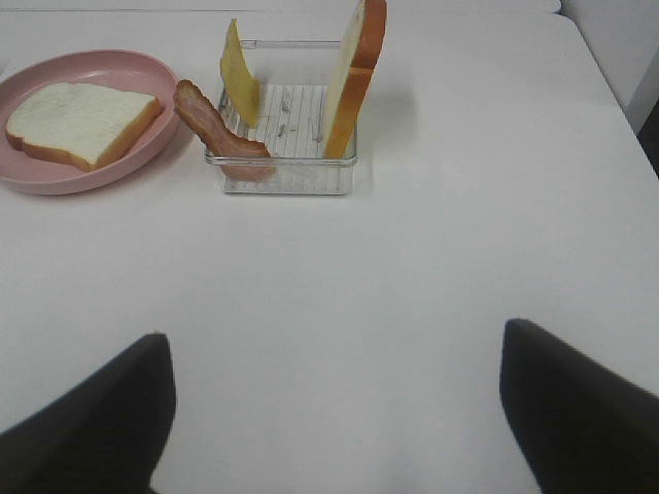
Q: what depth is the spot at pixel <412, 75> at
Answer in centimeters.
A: 59.2 centimeters
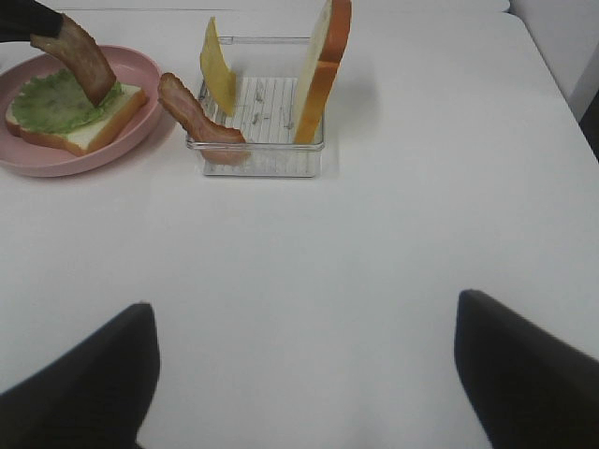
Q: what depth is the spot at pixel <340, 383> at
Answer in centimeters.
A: 34.4 centimeters
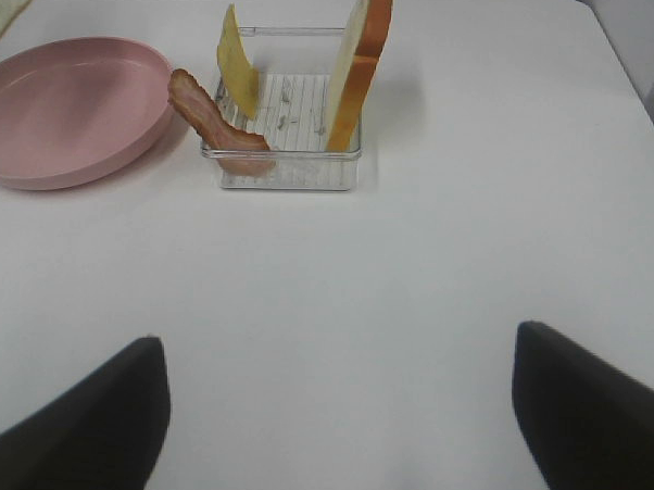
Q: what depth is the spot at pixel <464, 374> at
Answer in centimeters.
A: 36.8 centimeters
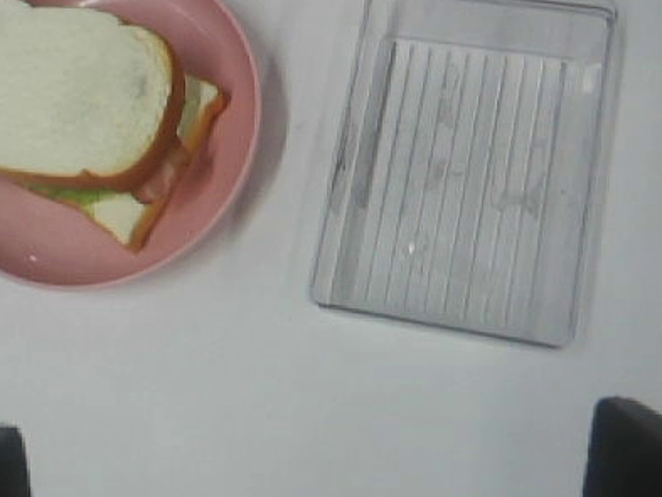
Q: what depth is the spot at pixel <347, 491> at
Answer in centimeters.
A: 45.0 centimeters
